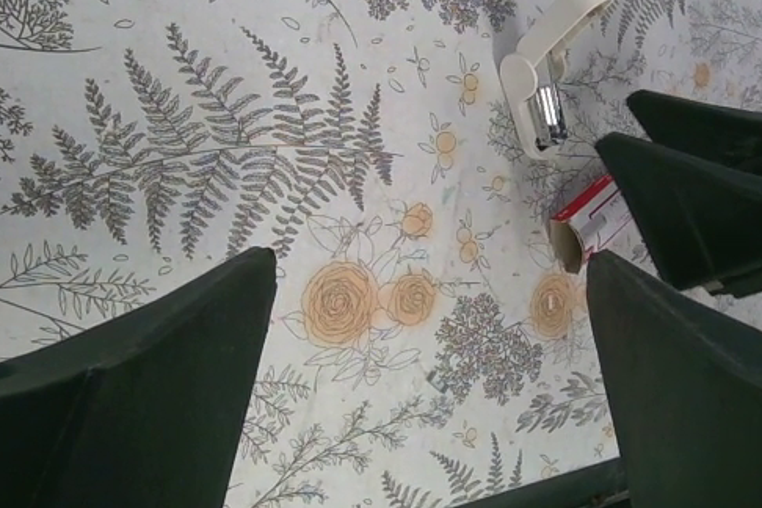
Prompt: Compute the distance along the gripper's forward axis from the finger tips to the floral cloth at (228, 18). Measure in centimetres. Round it. Tell me briefly.
Response: Approximately 13 cm.

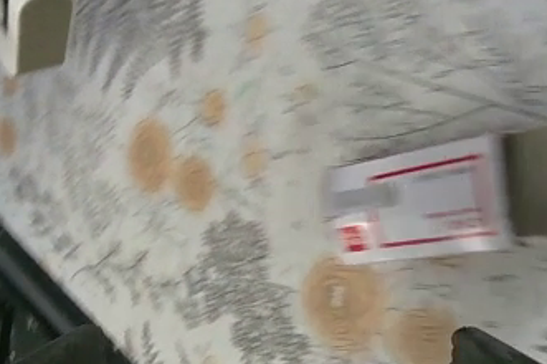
Prompt: Compute the distance along the gripper's forward axis from the finger tips to the floral cloth at (291, 15). Measure in centimetres. Round it. Tell me briefly.
Response: Approximately 17 cm.

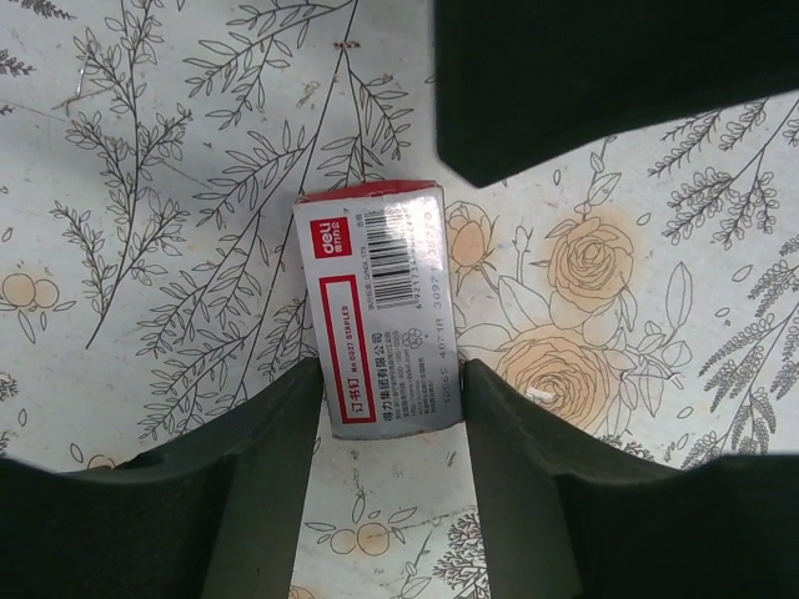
Prompt: Compute the distance along the gripper's forward axis from the finger tips to the small box at (372, 243). Measure in centimetres. Round it. Tell me briefly.
Response: Approximately 1 cm.

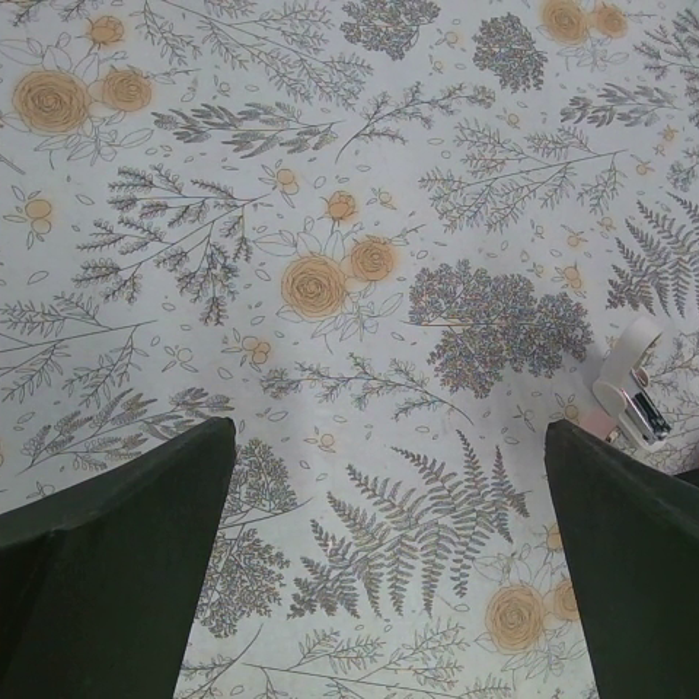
Prompt: Compute the distance along the gripper's forward axis from the finger tips to the floral cloth at (366, 229). Measure in centimetres. Round it. Tell me briefly.
Response: Approximately 21 cm.

